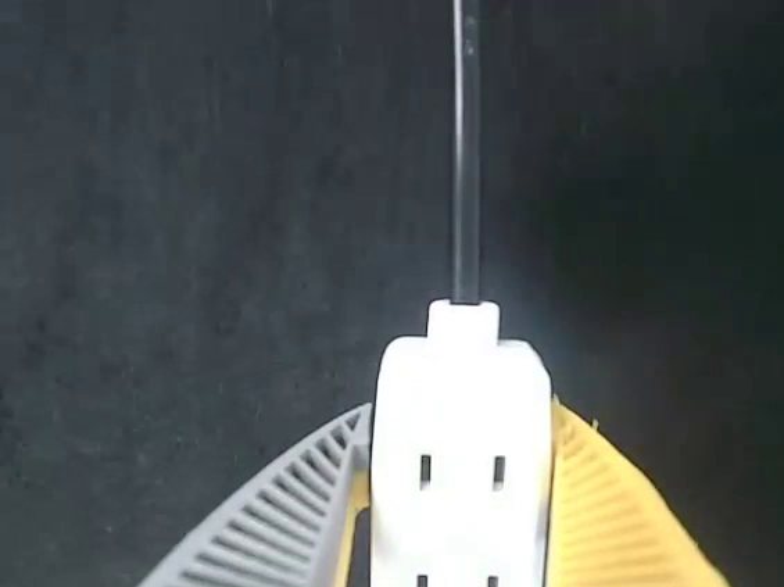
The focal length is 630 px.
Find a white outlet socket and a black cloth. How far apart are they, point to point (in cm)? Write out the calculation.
White outlet socket: pixel (458, 479), depth ≈ 11.6 cm
Black cloth: pixel (165, 210), depth ≈ 18.7 cm
Gap across the image ≈ 10.4 cm
Depth gap = 18.7 - 11.6 = 7.1 cm
Distance = sqrt(gap across the image^2 + depth gap^2) = sqrt(10.4^2 + 7.1^2) = 12.6 cm
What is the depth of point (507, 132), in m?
0.18
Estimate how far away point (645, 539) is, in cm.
9.1
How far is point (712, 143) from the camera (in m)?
0.18
